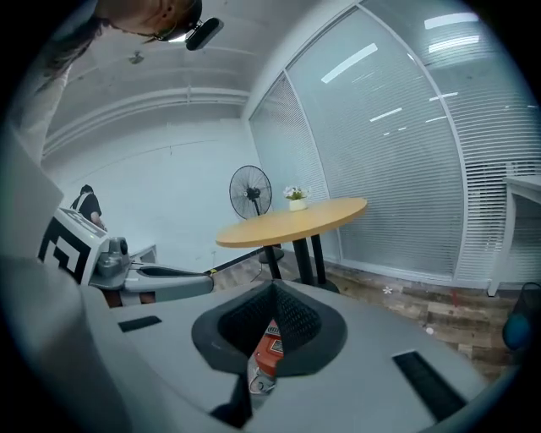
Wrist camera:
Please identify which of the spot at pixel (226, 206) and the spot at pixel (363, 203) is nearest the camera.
spot at pixel (363, 203)
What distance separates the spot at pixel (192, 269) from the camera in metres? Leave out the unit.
1.71
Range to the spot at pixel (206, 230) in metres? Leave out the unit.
1.84
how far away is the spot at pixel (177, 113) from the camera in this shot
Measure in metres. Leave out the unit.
1.51
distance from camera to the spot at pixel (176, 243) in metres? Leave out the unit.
1.61
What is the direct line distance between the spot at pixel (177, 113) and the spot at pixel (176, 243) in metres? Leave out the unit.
2.15
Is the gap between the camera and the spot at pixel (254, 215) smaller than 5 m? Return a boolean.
true
